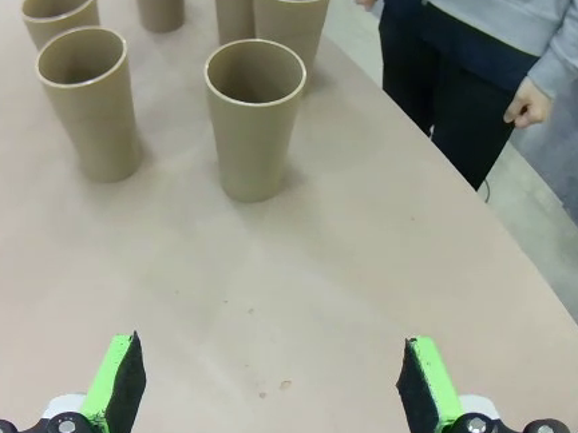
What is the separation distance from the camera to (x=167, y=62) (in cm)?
62.5

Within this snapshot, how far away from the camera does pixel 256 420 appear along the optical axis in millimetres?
399

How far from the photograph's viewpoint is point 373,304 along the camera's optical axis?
47.0 cm

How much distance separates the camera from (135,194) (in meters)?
0.51

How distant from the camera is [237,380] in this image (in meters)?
0.42

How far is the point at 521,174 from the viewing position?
178.6cm

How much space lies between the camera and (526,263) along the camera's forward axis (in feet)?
1.68

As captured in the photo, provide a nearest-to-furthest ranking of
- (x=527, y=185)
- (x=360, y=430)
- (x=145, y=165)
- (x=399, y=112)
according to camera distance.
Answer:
(x=360, y=430) → (x=145, y=165) → (x=399, y=112) → (x=527, y=185)

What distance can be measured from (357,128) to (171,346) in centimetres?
34.2

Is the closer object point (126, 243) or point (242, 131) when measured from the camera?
point (242, 131)

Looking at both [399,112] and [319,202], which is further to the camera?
[399,112]

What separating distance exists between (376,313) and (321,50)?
0.39 m

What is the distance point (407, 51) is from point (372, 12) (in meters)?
1.54

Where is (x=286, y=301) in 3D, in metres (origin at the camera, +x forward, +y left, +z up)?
(0.463, 0.001, -0.083)

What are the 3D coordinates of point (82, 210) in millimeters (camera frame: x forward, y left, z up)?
(492, 226, 6)

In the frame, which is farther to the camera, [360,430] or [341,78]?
[341,78]

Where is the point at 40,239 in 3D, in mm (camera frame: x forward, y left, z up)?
(468, 266, -26)

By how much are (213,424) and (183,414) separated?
2.8cm

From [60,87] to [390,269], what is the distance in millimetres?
365

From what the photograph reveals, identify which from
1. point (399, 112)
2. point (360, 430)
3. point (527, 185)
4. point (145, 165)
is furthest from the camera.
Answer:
point (527, 185)

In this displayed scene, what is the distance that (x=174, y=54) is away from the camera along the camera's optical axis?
0.63 m

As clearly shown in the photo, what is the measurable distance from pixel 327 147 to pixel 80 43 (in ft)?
0.99

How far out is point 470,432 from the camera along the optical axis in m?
0.09
